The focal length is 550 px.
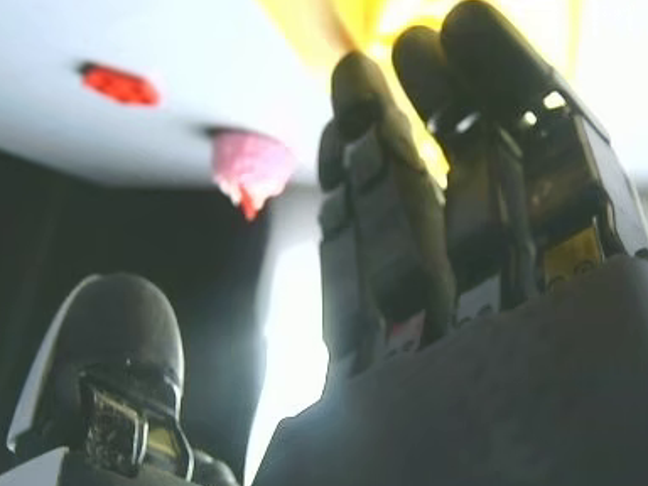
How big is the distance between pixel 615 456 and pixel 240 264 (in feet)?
1.923

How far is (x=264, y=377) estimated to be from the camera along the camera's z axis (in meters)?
0.565

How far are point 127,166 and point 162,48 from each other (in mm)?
338

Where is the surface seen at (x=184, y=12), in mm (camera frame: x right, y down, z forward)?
(-68, -114, 278)

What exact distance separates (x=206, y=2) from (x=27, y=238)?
54.9 cm

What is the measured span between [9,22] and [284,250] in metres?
0.328

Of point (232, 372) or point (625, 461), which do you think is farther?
point (232, 372)

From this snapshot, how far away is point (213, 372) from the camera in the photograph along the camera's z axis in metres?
0.606

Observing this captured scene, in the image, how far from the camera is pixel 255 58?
1.024ft

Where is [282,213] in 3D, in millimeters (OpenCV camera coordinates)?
(-45, -33, 608)

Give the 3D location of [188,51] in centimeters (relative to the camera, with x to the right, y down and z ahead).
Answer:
(-7.7, -11.0, 32.2)

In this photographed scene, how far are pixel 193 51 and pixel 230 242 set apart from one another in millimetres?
342

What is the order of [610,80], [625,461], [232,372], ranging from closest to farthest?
1. [625,461]
2. [610,80]
3. [232,372]

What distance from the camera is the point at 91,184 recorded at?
0.744 m

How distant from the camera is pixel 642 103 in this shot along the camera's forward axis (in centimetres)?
27.3

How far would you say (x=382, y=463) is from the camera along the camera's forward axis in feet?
0.240

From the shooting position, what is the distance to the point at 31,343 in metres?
0.707

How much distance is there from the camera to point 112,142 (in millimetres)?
542

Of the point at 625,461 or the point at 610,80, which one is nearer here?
the point at 625,461

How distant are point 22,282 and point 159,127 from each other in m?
0.359

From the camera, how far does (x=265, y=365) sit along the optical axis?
56.7cm

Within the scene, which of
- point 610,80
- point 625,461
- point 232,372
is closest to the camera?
point 625,461
